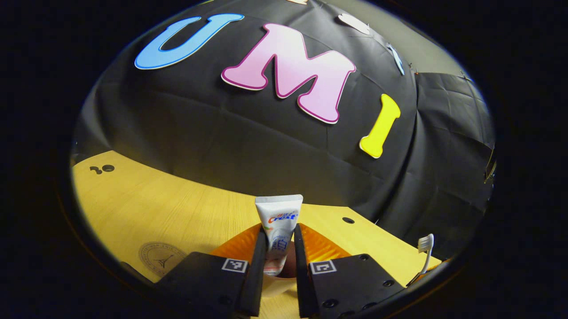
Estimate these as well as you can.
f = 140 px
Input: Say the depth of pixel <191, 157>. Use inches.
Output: 13.4 in
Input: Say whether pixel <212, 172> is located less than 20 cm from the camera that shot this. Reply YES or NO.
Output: NO
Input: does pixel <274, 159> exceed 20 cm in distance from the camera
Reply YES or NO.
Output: YES
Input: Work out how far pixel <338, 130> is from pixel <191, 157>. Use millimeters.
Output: 451 mm
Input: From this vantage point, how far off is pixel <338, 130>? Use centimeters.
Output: 41.5 cm
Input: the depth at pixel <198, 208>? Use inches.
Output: 11.0 in
